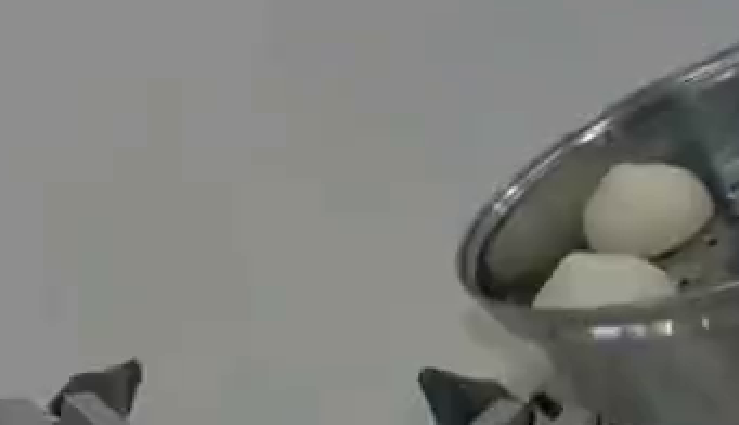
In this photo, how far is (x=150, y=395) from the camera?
42.5cm

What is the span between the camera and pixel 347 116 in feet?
1.444

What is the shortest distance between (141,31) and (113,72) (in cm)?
3.0

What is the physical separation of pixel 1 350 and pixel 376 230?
0.788ft

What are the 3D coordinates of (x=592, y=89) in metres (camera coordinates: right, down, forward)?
(0.134, -0.075, 0.466)

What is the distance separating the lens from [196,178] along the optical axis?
423 mm

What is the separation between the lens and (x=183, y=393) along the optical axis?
16.94 inches

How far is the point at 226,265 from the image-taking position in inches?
16.99

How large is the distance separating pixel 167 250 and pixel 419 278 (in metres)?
0.156

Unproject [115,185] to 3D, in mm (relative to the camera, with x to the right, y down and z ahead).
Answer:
(-152, -16, 413)

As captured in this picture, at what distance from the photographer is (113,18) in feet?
1.324

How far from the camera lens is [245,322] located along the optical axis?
1.433 ft

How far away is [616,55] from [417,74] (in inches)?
4.89

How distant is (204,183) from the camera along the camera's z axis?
1.393 ft

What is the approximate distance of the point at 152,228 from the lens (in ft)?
1.376

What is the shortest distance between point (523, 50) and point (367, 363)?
0.215 m

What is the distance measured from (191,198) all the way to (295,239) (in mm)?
69

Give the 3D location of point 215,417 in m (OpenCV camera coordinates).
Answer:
(-0.096, 0.127, 0.436)
